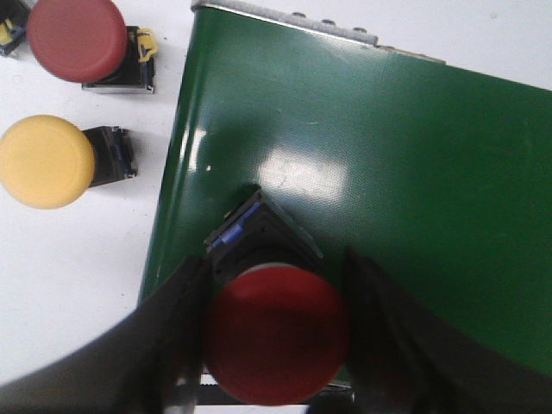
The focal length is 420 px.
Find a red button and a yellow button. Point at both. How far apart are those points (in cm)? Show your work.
Red button: pixel (78, 36), depth ≈ 16.9 cm
Yellow button: pixel (47, 155), depth ≈ 17.0 cm
Gap across the image ≈ 4.9 cm
Depth gap = 17.0 - 16.9 = 0.1 cm
Distance = sqrt(gap across the image^2 + depth gap^2) = sqrt(4.9^2 + 0.1^2) = 4.9 cm
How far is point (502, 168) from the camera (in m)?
0.193
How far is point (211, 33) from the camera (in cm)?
17.8
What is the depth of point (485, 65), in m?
0.260
